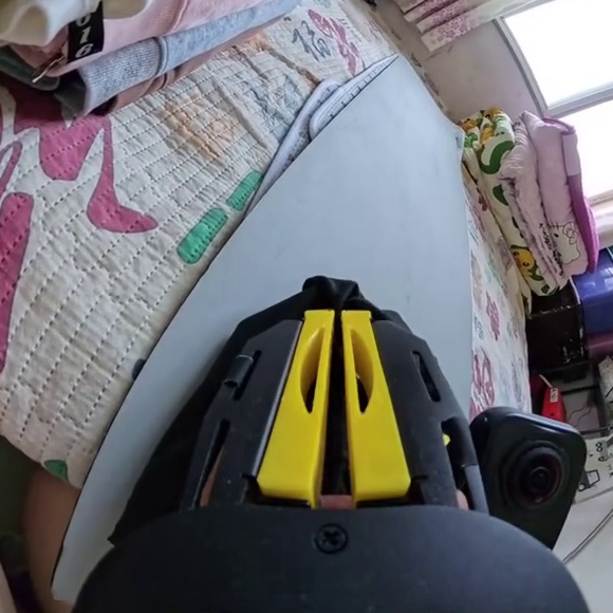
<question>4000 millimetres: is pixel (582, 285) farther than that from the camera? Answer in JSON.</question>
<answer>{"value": false}</answer>
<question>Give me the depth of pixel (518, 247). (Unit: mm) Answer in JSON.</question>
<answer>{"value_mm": 1329}</answer>
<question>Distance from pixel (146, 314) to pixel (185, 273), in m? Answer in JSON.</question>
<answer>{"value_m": 0.045}</answer>
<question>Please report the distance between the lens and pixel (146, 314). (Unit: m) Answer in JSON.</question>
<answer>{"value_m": 0.182}</answer>
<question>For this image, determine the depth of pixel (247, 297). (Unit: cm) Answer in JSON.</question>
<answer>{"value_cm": 23.1}</answer>
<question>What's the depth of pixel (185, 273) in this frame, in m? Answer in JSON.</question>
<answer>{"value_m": 0.212}</answer>
